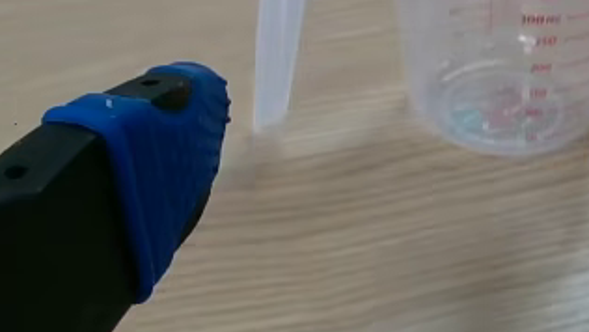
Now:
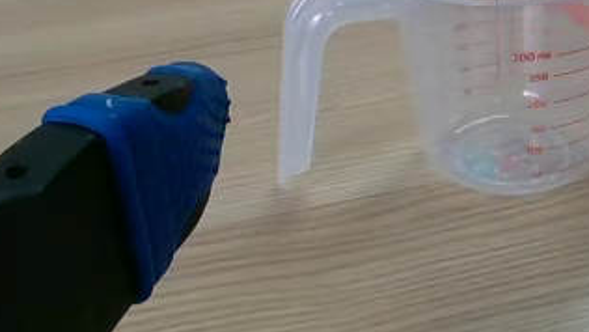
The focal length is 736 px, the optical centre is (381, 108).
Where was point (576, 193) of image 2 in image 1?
[569, 154]
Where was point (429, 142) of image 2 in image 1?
[416, 94]
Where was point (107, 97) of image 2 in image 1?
on the gripper
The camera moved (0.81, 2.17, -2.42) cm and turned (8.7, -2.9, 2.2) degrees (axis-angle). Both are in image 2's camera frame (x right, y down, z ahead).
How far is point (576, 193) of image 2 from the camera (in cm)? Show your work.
Match in image 1: (569, 154)
Lens distortion: small
Corrected for the turn = (569, 154) rotated by (-8.7, 2.9, -2.2) degrees = (618, 261)
Disparity in y = 261 - 193 = 68 px
Pixels from centre = 261 - 108 = 153 px
Depth = (focal length * move down - pixels from centre * move ahead) / disparity = (736 * 2.17 - 153 * (-2.42)) / 68 = (1597.12 - (-370.26)) / 68 = 1967.38 / 68 = 28.9 cm
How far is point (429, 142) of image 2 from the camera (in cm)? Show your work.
Match in image 1: (416, 94)
Lens distortion: small
Corrected for the turn = (416, 94) rotated by (-8.7, 2.9, -2.2) degrees = (456, 204)
Disparity in y = 204 - 142 = 62 px
Pixels from centre = 204 - 108 = 96 px
Depth = (focal length * move down - pixels from centre * move ahead) / disparity = (736 * 2.17 - 96 * (-2.42)) / 62 = (1597.12 - (-232.32)) / 62 = 1829.44 / 62 = 29.5 cm
